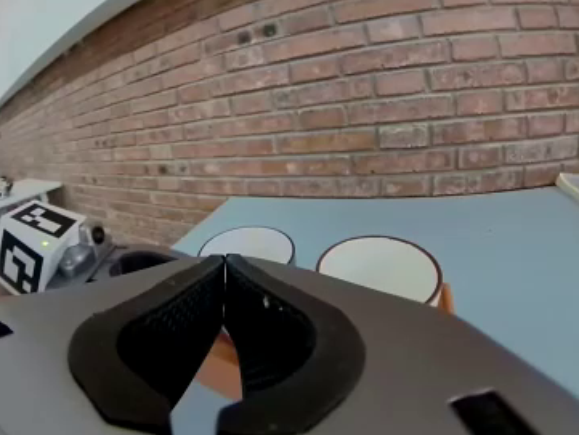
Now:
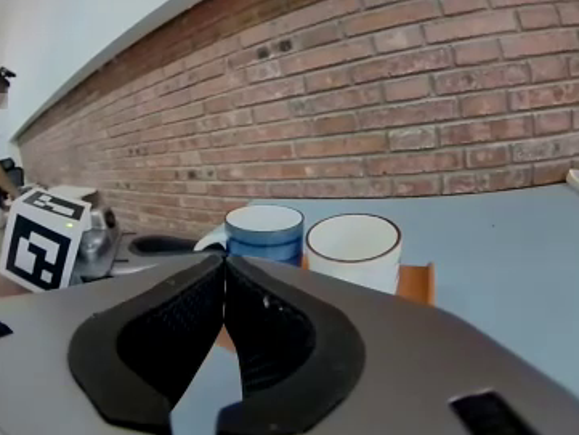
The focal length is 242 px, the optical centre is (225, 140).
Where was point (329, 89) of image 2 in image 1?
[316, 79]
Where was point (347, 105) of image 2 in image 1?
[335, 97]
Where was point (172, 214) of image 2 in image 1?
[142, 211]
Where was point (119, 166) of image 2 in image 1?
[85, 158]
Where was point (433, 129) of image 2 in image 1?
[426, 126]
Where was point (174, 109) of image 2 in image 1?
[144, 98]
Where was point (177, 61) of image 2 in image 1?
[148, 45]
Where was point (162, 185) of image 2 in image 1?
[131, 180]
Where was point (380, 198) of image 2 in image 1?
[367, 198]
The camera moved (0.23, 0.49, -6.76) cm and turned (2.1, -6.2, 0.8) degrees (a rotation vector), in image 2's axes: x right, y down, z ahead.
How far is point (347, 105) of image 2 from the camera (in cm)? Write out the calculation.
In image 1: (335, 97)
Lens distortion: too large to triangulate
Depth by eye ~ 57.0 cm
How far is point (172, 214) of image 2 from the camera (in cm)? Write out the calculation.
In image 1: (142, 211)
Lens distortion: small
With the camera's turn undone = (142, 211) rotated by (-2.1, 6.2, -0.8) degrees = (171, 219)
Shift in y = 219 - 214 = 5 px, too small to triangulate
Depth by eye ~ 105.0 cm
